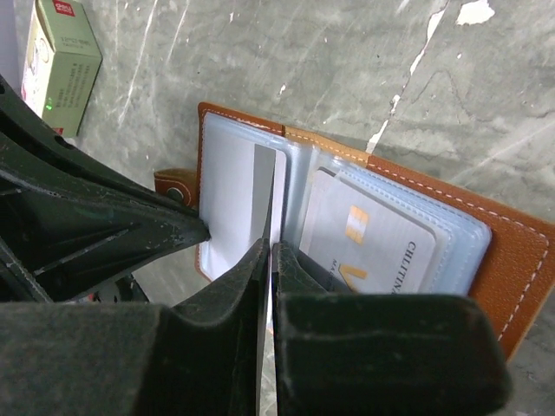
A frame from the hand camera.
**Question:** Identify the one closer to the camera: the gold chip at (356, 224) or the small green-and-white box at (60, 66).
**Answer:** gold chip

